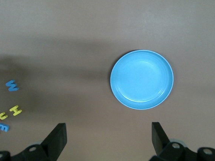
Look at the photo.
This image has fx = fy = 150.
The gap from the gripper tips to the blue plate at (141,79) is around 32.3 cm.
